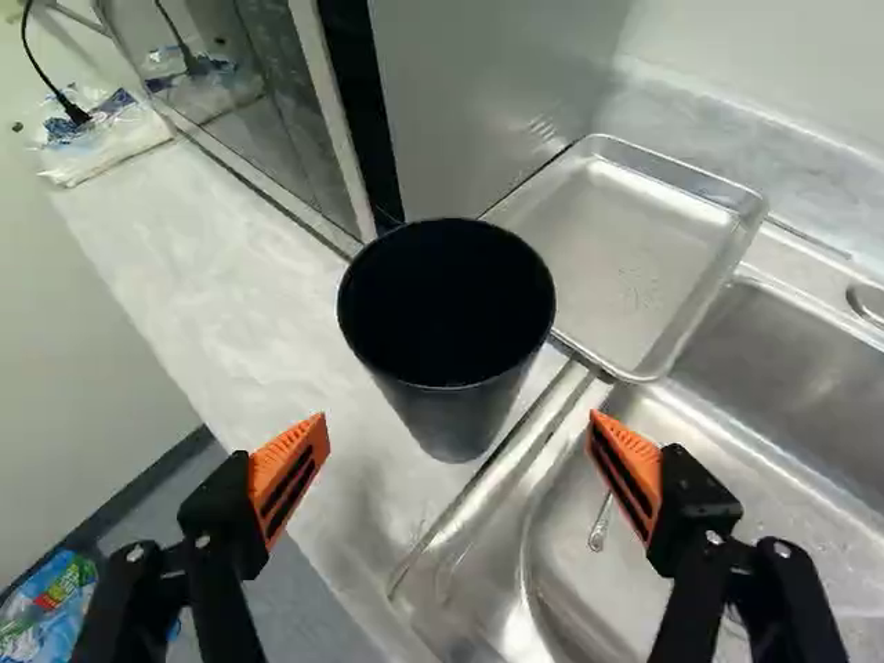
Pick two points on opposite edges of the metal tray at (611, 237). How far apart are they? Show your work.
Real size ~ 23.5 cm
Edge pixels: (527, 182), (710, 301)
Size in pixels = sqrt((710 - 527)**2 + (301 - 182)**2) = 218 px
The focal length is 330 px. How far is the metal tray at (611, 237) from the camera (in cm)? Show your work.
Depth = focal length * real size / size in pixels = 330 * 23.5 / 218 = 35.6 cm
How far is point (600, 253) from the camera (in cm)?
36.5
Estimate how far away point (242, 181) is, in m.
0.43
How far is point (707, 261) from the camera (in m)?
0.35
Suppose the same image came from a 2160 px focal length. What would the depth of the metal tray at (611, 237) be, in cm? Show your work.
Depth = focal length * real size / size in pixels = 2160 * 23.5 / 218 = 232.8 cm
